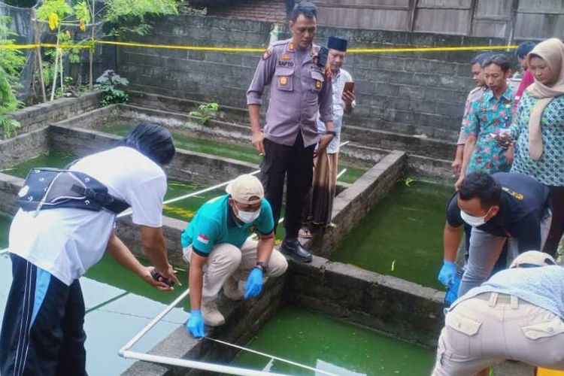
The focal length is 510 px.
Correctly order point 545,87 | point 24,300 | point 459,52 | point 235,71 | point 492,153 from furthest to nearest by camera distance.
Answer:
point 235,71, point 459,52, point 492,153, point 545,87, point 24,300

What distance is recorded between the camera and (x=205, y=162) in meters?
5.98

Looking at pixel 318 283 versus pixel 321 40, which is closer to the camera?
pixel 318 283

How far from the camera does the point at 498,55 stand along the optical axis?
11.8ft

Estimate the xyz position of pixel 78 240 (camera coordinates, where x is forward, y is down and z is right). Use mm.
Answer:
(2098, 216, -839)

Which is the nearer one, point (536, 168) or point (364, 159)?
point (536, 168)

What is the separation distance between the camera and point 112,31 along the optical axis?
8945 millimetres

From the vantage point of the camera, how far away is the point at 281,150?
348 centimetres

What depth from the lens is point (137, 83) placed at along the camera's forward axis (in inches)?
359

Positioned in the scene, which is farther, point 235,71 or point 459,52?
point 235,71

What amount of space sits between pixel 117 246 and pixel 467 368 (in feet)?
5.37

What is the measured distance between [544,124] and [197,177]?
13.1 ft

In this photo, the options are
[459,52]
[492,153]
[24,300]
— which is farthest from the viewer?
[459,52]

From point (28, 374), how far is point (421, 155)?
19.7 feet

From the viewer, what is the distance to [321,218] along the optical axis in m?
4.27

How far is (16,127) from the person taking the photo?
645 centimetres

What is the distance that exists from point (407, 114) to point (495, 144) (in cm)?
391

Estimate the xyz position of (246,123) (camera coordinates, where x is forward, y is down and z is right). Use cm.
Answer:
(820, -104, -58)

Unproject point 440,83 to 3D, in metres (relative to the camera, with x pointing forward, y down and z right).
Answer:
(7.11, -1.46, 2.21)

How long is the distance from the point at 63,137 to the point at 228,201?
15.6 ft

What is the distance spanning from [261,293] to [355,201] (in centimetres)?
194

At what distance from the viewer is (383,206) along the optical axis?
19.6 ft

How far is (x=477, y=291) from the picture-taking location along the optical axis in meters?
1.88
